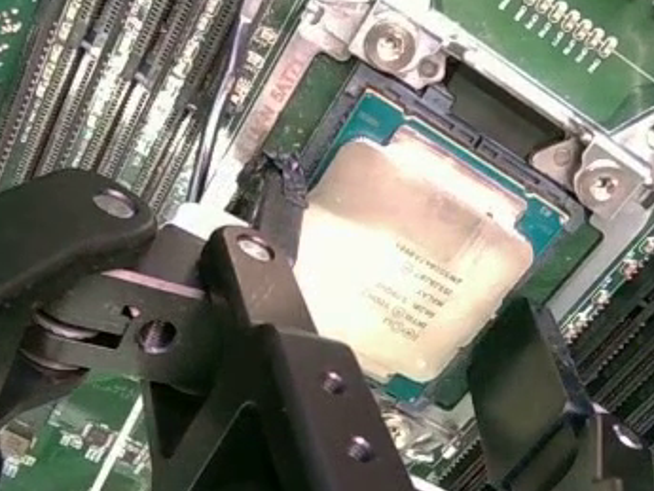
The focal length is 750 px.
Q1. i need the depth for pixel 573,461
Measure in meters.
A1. about 0.114 meters

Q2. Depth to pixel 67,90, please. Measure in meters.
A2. about 0.140 meters

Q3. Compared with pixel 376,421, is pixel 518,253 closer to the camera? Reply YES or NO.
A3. NO

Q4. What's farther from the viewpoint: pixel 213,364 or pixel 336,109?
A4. pixel 336,109

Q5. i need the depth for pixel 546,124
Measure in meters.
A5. about 0.140 meters

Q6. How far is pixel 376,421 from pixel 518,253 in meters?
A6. about 0.070 meters

